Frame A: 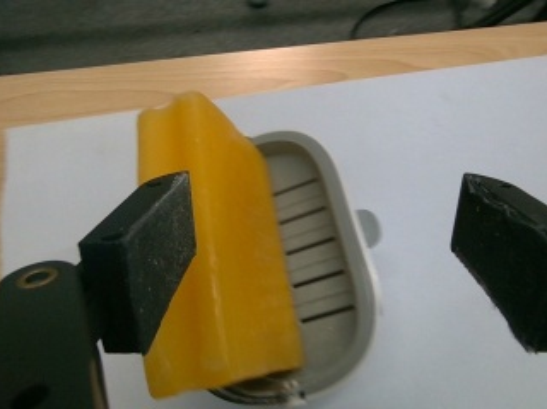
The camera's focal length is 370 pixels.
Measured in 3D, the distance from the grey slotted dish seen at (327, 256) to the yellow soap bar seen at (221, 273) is 6.5 centimeters.
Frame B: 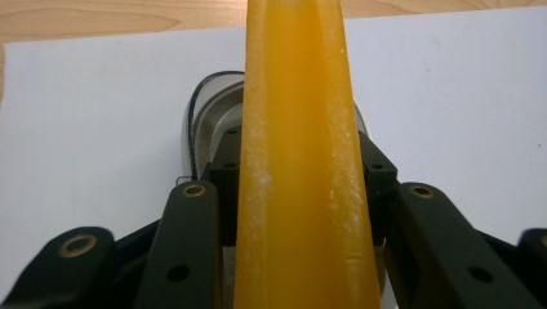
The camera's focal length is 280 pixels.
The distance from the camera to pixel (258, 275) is 6.6 centimeters.
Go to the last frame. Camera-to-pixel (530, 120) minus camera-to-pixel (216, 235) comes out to 15.9 centimeters.
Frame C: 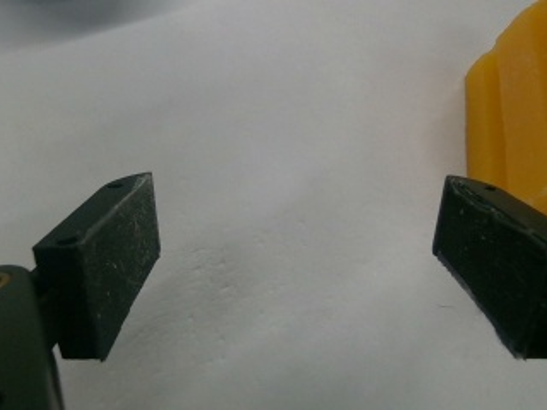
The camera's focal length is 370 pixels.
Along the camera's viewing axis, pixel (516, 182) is 15.0 centimeters out.
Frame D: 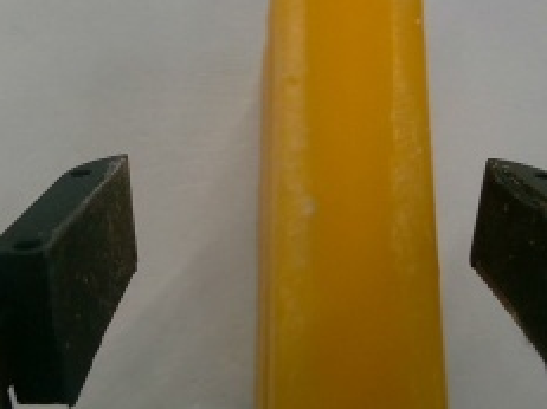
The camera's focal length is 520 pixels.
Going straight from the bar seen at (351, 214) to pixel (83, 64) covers 11.6 centimeters.
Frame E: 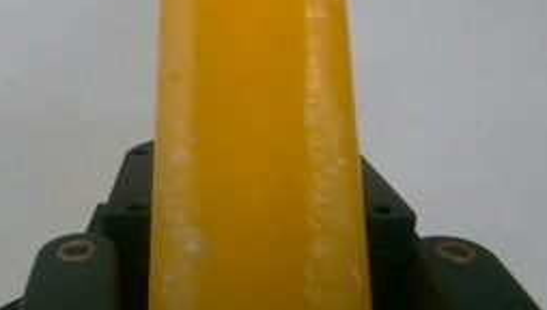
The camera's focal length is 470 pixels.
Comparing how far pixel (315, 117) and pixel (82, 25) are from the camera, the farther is pixel (82, 25).
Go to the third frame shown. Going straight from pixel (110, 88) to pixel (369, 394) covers 16.7 centimeters.
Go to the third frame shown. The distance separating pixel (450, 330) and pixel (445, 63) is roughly 15.4 centimeters.
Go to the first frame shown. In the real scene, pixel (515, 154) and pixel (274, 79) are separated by 19.6 centimeters, point to point.
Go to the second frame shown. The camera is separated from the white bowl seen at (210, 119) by 14.5 centimeters.
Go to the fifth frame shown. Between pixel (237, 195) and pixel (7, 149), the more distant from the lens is pixel (7, 149).
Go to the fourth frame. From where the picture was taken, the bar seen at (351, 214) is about 8.8 centimeters away.
